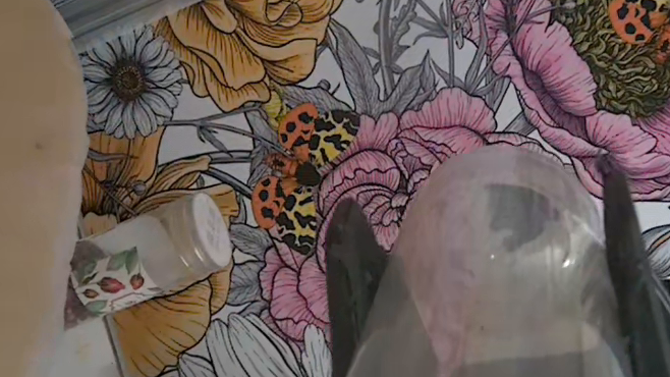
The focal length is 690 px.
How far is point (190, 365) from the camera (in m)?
0.762
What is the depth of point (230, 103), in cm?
77.4
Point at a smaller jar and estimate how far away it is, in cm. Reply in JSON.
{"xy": [158, 252], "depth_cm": 56.5}
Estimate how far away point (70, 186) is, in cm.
22.7
